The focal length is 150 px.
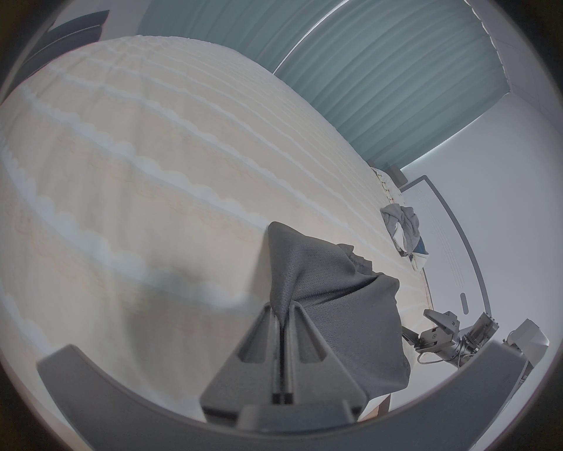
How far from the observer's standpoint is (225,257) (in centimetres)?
11.3

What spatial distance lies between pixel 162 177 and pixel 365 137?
180.3cm

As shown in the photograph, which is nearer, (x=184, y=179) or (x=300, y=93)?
(x=184, y=179)

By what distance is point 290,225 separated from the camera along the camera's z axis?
0.578 ft

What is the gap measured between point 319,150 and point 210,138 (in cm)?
31.8

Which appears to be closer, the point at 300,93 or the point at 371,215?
the point at 371,215

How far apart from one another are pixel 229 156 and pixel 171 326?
0.555ft

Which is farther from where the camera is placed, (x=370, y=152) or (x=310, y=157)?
(x=370, y=152)

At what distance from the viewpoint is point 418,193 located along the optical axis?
117.9 cm

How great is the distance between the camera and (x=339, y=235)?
0.245m

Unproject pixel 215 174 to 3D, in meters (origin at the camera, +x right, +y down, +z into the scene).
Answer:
(-0.065, -0.051, 0.139)

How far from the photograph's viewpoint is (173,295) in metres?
0.078

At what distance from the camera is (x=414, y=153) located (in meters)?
1.303

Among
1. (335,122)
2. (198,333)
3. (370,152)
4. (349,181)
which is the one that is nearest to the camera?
(198,333)

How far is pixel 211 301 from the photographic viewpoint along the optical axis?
9.2cm

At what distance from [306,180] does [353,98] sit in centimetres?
145.7

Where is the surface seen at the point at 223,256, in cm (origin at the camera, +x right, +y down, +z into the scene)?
(-4.4, 2.3, 11.2)

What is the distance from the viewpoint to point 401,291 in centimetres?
37.9

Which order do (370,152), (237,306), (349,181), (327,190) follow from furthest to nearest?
1. (370,152)
2. (349,181)
3. (327,190)
4. (237,306)

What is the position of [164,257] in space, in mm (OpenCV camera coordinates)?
(-76, 21, 84)

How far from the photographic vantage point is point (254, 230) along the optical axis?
0.141 meters

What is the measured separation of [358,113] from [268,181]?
1.576 meters

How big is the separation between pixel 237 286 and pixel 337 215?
22.2 centimetres
